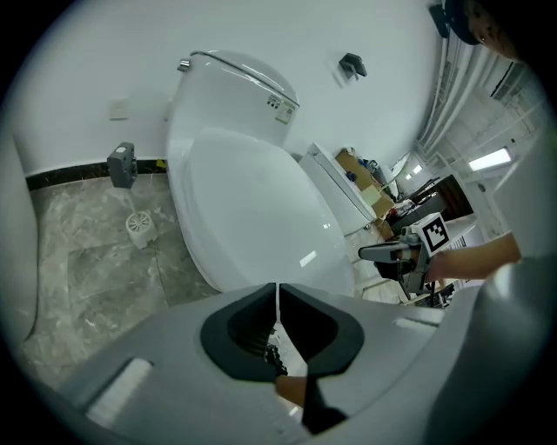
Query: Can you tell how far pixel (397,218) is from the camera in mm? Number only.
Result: 3017
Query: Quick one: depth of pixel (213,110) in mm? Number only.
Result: 258
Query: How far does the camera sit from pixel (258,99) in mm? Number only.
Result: 304
